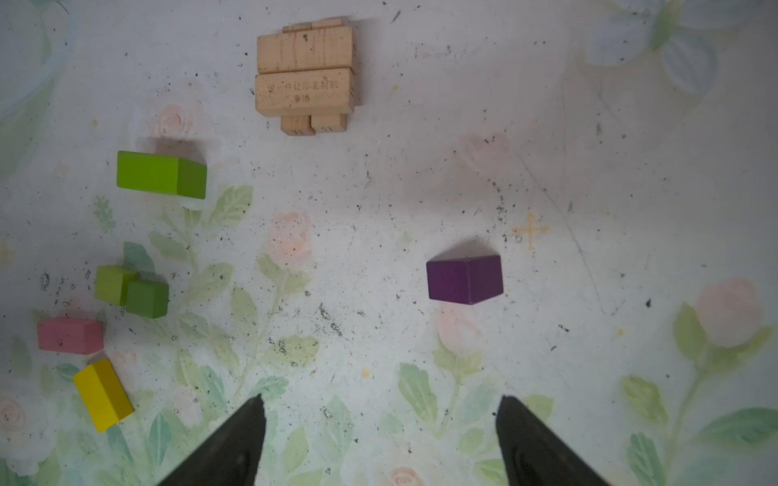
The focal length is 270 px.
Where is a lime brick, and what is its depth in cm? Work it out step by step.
Pixel: (160, 174)
Endpoints: (159, 193), (163, 155)
Size in pixels = √((163 − 159)² + (193 − 155)²) = 38 px
Actual size ≈ 3.0 cm
Distance = focal length × actual size ÷ size in pixels = 270 × 3.0 ÷ 38 = 21.3 cm
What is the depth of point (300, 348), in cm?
24.6
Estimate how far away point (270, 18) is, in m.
0.232
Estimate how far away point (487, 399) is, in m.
0.222
